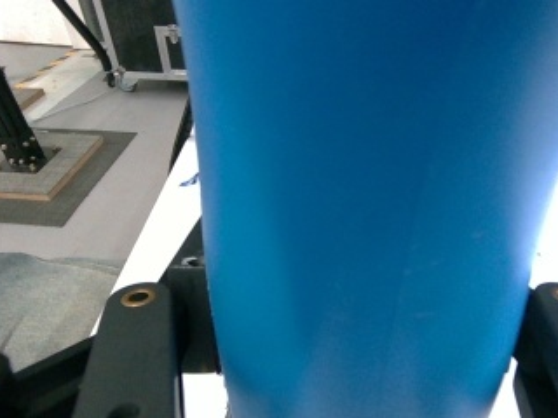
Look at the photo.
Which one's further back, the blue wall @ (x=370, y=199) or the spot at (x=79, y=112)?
The spot at (x=79, y=112)

